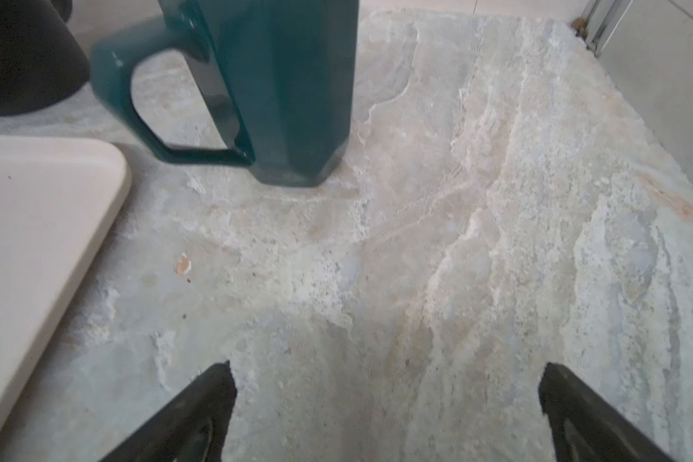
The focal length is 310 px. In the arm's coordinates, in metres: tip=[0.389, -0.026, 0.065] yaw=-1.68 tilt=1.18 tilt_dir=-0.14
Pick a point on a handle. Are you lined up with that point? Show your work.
Handle: pixel (118, 52)
Spot straight below the gripper: (371, 415)
Gap right in the image ≈ -0.085 m
Gap up in the image ≈ 0.074 m
Image right, in the arm's axes = (cos(yaw), sin(yaw)) = (cos(-1.68), sin(-1.68)) = (-0.109, -0.994)
Image up, in the arm's axes = (-sin(yaw), cos(yaw)) = (0.994, -0.109)
Move = gap right × image right + gap up × image up = -0.085 × (-0.109, -0.994) + 0.074 × (0.994, -0.109) = (0.083, 0.076) m
Target = tip + move = (0.389, -0.026) + (0.083, 0.076) = (0.472, 0.050) m
Length of the move = √(0.083² + 0.076²) = 0.113 m
Lined up (within 0.02 m)? 0.113 ≥ 0.02, so no
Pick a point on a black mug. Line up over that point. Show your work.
Black mug: pixel (18, 58)
Spot straight below the gripper: (371, 415)
Gap right in the image ≈ -0.231 m
Gap up in the image ≈ 0.177 m
Image right, in the arm's axes = (cos(yaw), sin(yaw)) = (cos(-1.68), sin(-1.68)) = (-0.109, -0.994)
Image up, in the arm's axes = (-sin(yaw), cos(yaw)) = (0.994, -0.109)
Move = gap right × image right + gap up × image up = -0.231 × (-0.109, -0.994) + 0.177 × (0.994, -0.109) = (0.201, 0.210) m
Target = tip + move = (0.389, -0.026) + (0.201, 0.210) = (0.590, 0.184) m
Length of the move = √(0.201² + 0.210²) = 0.291 m
Lined up before the move (within 0.02 m)? 0.291 ≥ 0.02, so no
